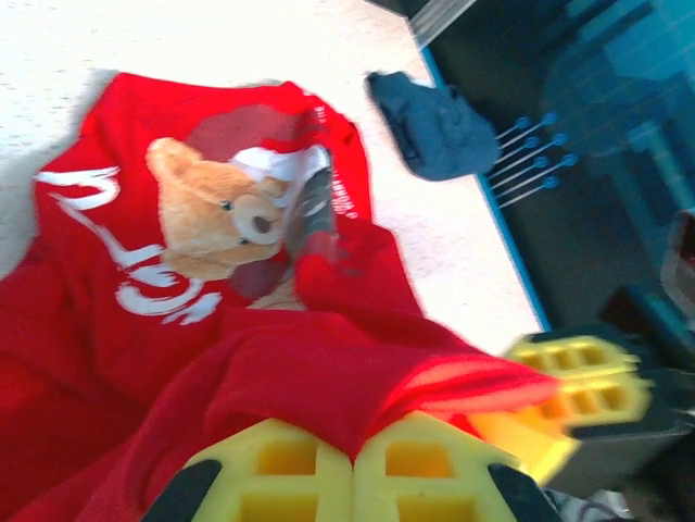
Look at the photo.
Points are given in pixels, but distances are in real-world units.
The Euclidean distance from the point at x=189, y=325 to the point at x=665, y=464 measures 10.0 in.
In the depth comparison of the point at x=421, y=393 and the point at x=652, y=44, the closer one is the point at x=421, y=393.
Out of the point at x=189, y=325 and the point at x=665, y=464, the one further from the camera is the point at x=189, y=325.
